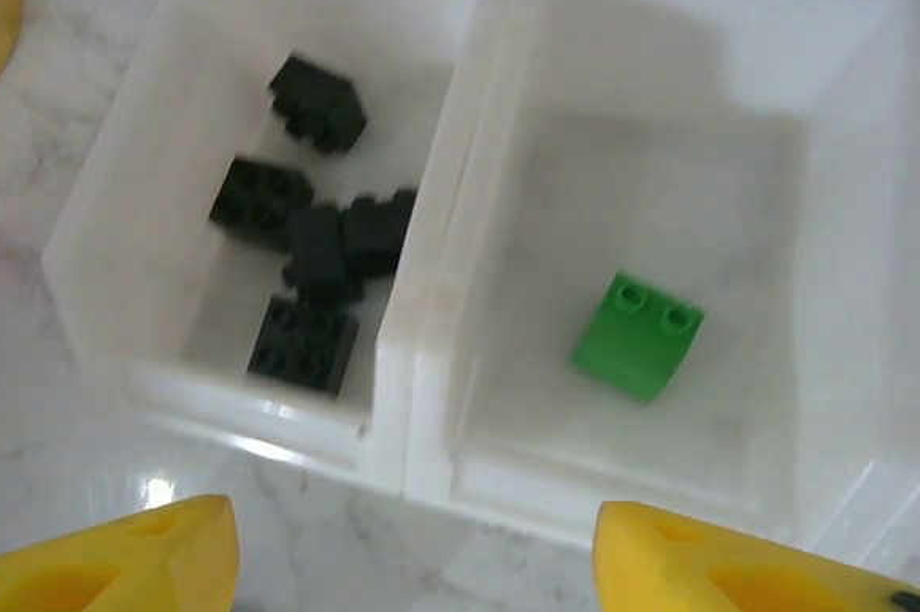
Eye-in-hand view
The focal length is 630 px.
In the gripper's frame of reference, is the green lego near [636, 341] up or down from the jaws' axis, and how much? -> 29mm down.
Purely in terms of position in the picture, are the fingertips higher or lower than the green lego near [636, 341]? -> Lower.
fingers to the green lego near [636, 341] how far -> Approximately 135mm.
